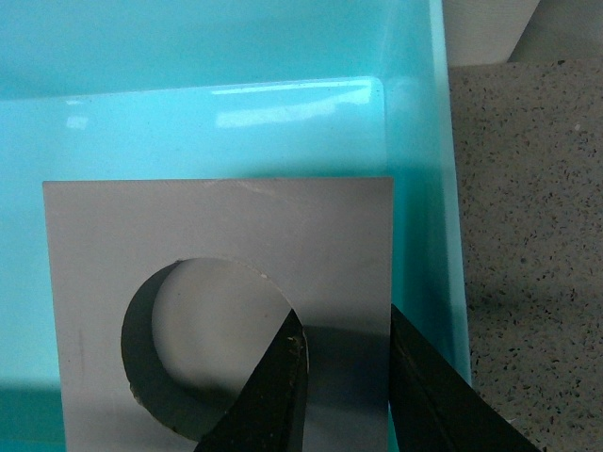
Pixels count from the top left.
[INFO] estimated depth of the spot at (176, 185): 9 centimeters
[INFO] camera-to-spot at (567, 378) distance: 18 centimeters
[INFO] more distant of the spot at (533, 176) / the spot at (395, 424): the spot at (533, 176)
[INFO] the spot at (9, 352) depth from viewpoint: 22 centimeters
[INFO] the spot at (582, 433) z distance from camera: 17 centimeters
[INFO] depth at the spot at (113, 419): 10 centimeters
